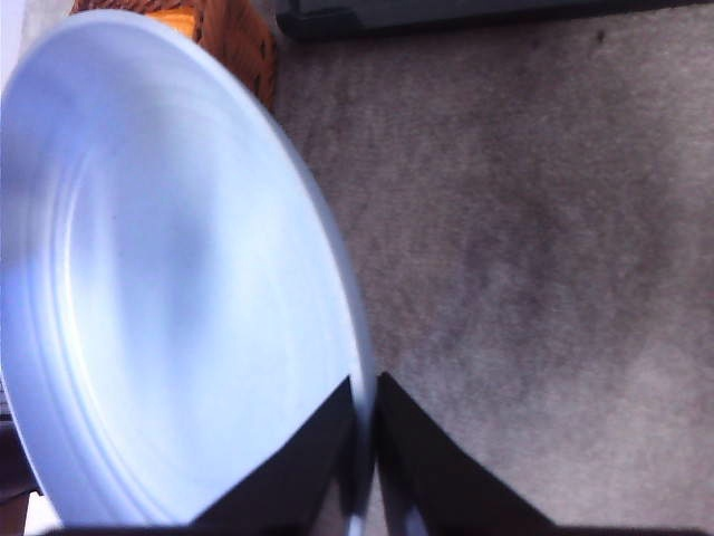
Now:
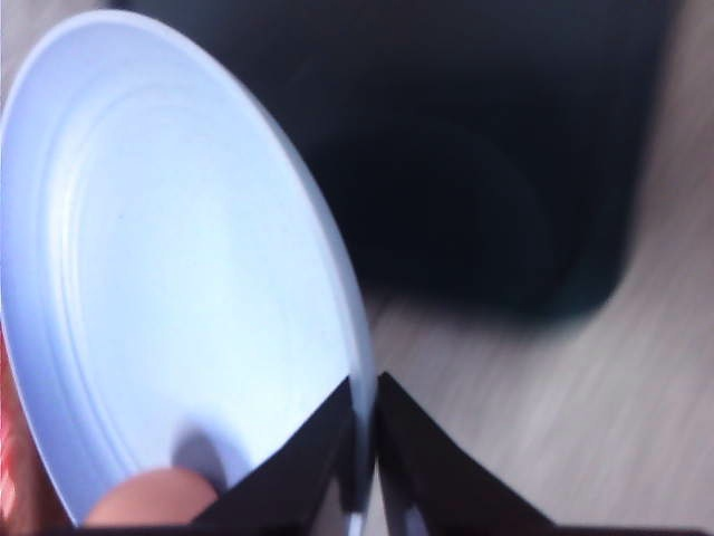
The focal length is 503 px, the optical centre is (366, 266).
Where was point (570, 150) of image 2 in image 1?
out of view
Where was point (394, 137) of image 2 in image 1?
out of view
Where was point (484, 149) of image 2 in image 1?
out of view
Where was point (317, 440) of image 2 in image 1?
on the gripper
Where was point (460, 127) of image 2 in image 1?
out of view
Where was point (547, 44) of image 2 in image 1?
out of view
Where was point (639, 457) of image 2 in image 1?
out of view
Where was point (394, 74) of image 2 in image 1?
out of view
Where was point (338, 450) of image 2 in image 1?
on the gripper
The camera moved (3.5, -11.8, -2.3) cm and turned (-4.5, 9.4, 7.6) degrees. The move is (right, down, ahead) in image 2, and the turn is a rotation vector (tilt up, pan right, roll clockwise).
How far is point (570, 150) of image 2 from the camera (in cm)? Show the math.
Same point in image 1: out of view, so can't triangulate
Estimated depth ≈ 15.3 cm
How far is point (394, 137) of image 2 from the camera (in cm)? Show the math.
Same point in image 1: out of view, so can't triangulate
Estimated depth ≈ 18.5 cm
